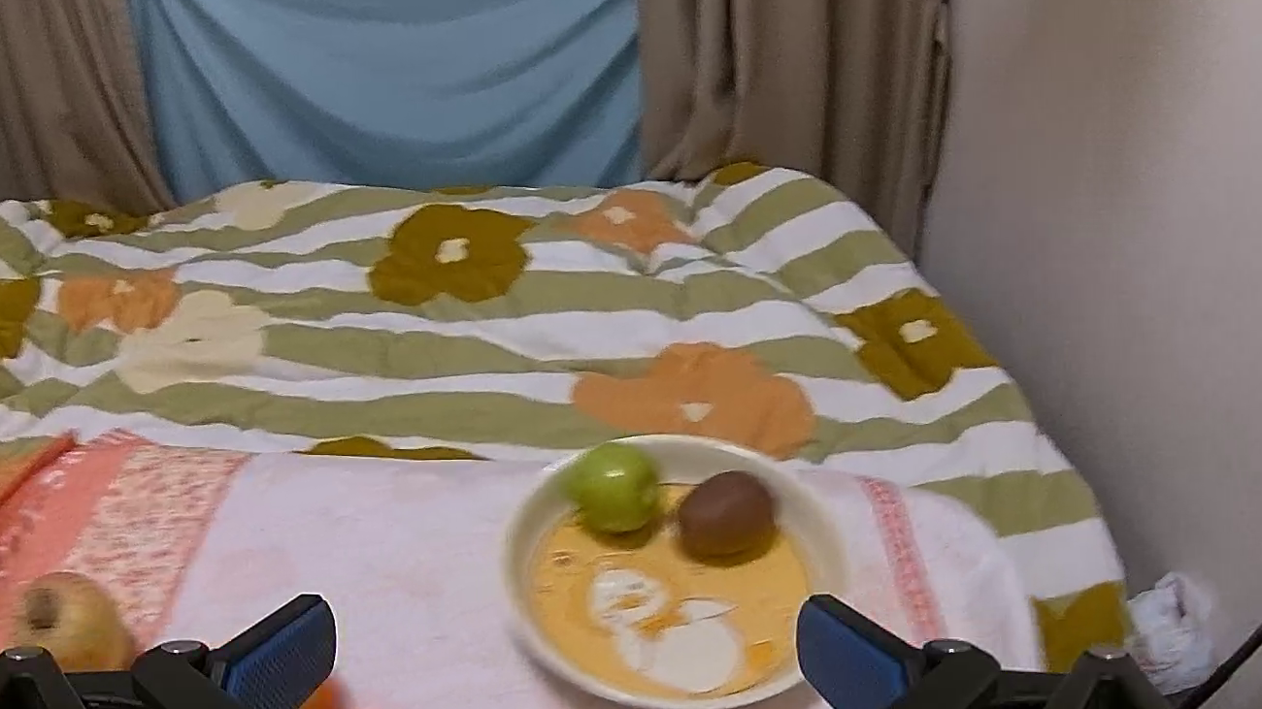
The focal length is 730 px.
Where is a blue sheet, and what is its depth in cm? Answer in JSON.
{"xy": [465, 50], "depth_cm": 140.0}
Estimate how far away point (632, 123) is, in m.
1.508
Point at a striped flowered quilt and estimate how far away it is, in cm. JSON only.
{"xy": [741, 305], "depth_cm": 94.5}
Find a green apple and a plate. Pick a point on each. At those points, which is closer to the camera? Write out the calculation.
Green apple: pixel (611, 484), depth ~ 41.3 cm
Plate: pixel (681, 458), depth ~ 46.0 cm
Comparison: 41.3 < 46.0
Closer to the camera: green apple
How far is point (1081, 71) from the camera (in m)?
0.781
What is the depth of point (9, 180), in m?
1.286
